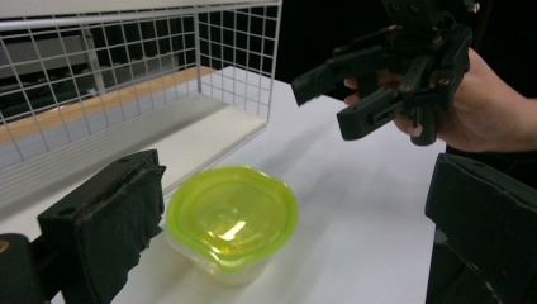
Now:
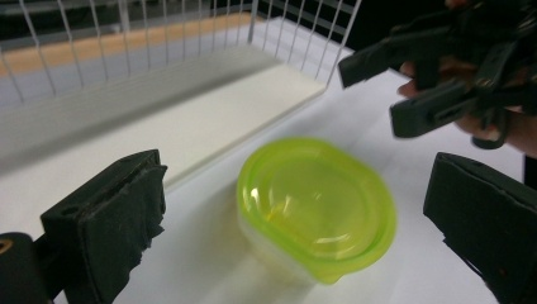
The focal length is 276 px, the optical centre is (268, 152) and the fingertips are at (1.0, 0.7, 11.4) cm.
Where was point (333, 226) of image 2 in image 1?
[247, 229]
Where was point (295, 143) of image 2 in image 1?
[219, 171]
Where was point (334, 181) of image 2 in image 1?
[251, 196]
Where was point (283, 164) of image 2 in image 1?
[208, 189]
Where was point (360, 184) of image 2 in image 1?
[272, 193]
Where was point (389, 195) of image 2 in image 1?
[294, 196]
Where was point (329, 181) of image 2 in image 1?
[247, 196]
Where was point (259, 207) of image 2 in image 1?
[187, 228]
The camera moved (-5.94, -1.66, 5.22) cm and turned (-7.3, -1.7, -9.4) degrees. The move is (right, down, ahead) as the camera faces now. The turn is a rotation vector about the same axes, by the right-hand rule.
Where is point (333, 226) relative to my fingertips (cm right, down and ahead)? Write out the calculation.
Same point in image 1: (247, 229)
Lens distortion: small
Corrected for the turn = (247, 229) rotated by (7.3, 1.7, 9.4) degrees = (247, 189)
Parallax in x = 247 - 333 = -86 px
Pixels from centre = 247 - 268 = -21 px
Depth = (focal length * move right - pixels from centre * move ahead) / parallax = (276 * (-5.94) - (-21) * 5.22) / (-86) = (-1639.44 - (-109.62)) / (-86) = -1529.82 / (-86) = 17.8 cm
Right of the camera = (x - centre x) * depth / focal length = (333 - 268) * 17.8 / 276 = 4.2 cm
Down from the camera = (y - centre y) * depth / focal length = (226 - 152) * 17.8 / 276 = 4.8 cm
Offset = (right, down, depth) - fingertips = (4.2, 4.8, 17.8) - (1.0, 0.7, 11.4) = (3.2, 4.1, 6.4) cm
Between the fingers? no
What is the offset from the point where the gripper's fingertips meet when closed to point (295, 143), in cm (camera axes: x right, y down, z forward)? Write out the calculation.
Same point in image 1: (219, 171)
Lens distortion: small
Corrected for the turn = (219, 171) rotated by (7.3, 1.7, 9.4) degrees = (228, 128)
Parallax in x = 228 - 295 = -67 px
Pixels from centre = 228 - 268 = -40 px
Depth = (focal length * move right - pixels from centre * move ahead) / parallax = (276 * (-5.94) - (-40) * 5.22) / (-67) = (-1639.44 - (-208.8)) / (-67) = -1430.64 / (-67) = 21.4 cm
Right of the camera = (x - centre x) * depth / focal length = (295 - 268) * 21.4 / 276 = 2.1 cm
Down from the camera = (y - centre y) * depth / focal length = (143 - 152) * 21.4 / 276 = -0.7 cm
Offset = (right, down, depth) - fingertips = (2.1, -0.7, 21.4) - (1.0, 0.7, 11.4) = (1.1, -1.4, 10.0) cm
Between the fingers? no
